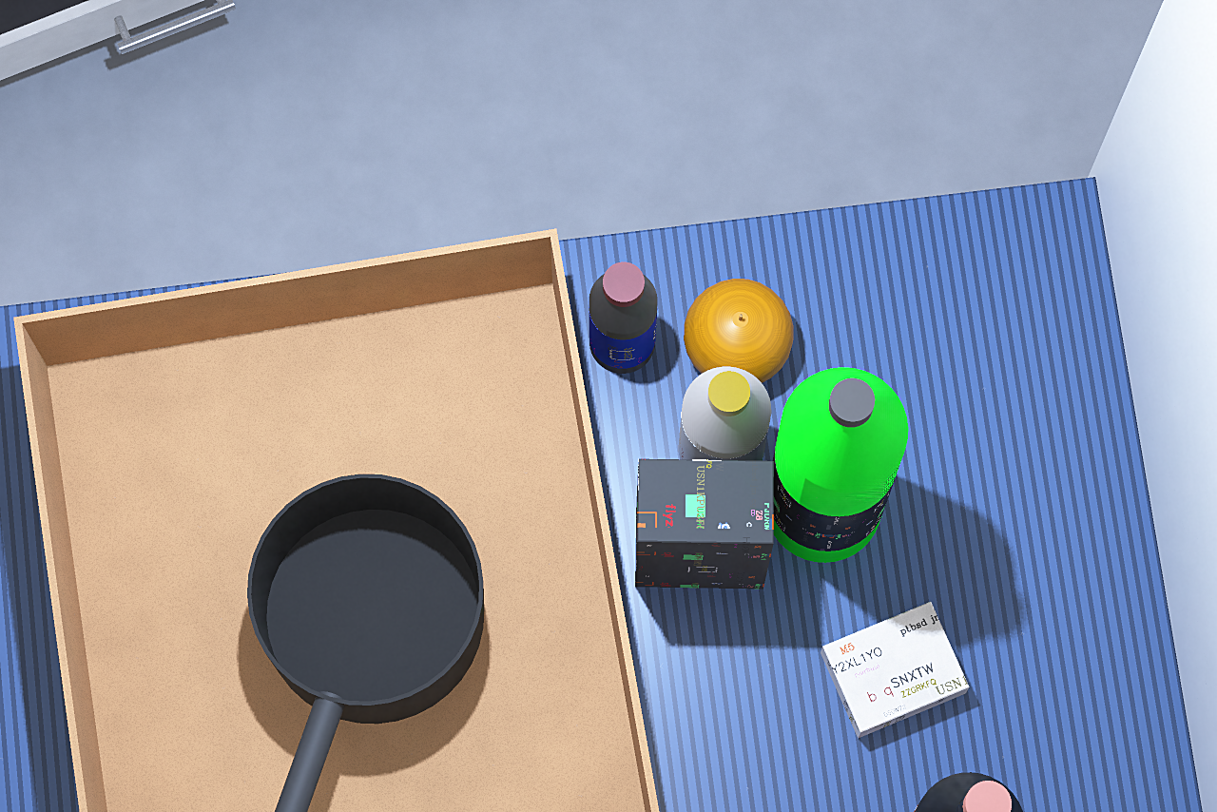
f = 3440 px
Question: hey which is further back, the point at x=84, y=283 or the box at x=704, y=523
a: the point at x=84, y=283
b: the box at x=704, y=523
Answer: a

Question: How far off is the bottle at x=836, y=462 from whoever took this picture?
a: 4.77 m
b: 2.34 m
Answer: b

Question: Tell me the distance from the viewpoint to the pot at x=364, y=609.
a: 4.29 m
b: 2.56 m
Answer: b

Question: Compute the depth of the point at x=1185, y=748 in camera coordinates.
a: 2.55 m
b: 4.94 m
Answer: a

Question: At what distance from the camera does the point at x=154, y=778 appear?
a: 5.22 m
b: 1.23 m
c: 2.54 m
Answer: c

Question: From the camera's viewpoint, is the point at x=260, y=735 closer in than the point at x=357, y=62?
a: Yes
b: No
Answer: a

